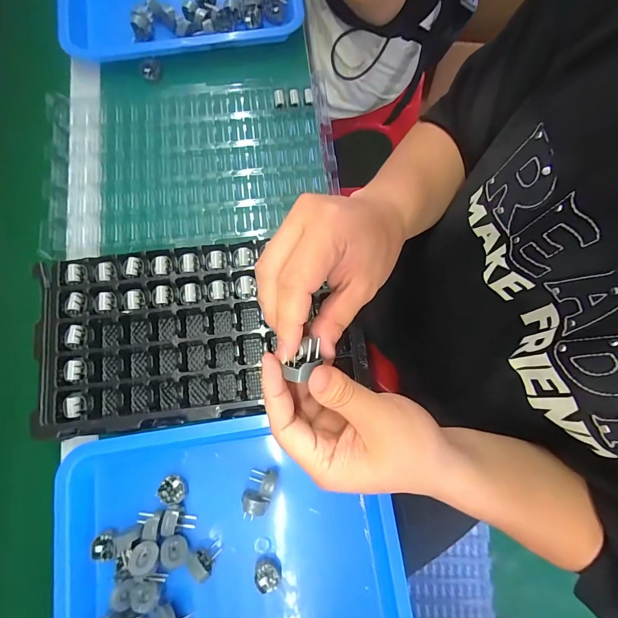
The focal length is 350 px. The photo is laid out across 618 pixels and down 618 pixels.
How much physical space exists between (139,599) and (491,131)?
1.811ft

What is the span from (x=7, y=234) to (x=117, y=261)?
155.4 centimetres

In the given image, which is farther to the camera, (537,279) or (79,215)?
(79,215)

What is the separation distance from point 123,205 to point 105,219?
1.10 inches

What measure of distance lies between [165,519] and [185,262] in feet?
0.91

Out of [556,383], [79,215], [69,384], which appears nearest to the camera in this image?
[556,383]

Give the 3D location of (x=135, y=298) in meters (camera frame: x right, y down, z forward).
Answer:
(-0.198, -0.012, 0.399)

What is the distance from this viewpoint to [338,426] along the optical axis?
0.824 ft

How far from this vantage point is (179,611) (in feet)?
1.18

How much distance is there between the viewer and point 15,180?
152.1cm

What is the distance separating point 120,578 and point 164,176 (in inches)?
17.65

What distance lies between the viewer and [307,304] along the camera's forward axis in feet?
0.68

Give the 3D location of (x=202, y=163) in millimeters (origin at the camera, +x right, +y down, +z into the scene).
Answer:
(-138, -188, 453)

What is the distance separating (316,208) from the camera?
0.702ft

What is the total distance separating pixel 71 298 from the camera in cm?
39.9

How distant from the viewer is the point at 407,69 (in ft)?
2.30

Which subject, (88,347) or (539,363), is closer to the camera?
(539,363)

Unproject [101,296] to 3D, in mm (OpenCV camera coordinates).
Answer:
(-237, -14, 401)

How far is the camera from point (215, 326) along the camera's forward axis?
418 millimetres

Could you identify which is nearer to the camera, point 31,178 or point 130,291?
point 130,291

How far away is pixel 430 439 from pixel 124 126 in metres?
0.52

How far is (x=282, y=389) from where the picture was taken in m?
0.22

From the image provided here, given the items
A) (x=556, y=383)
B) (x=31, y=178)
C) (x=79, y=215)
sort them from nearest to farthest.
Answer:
(x=556, y=383), (x=79, y=215), (x=31, y=178)
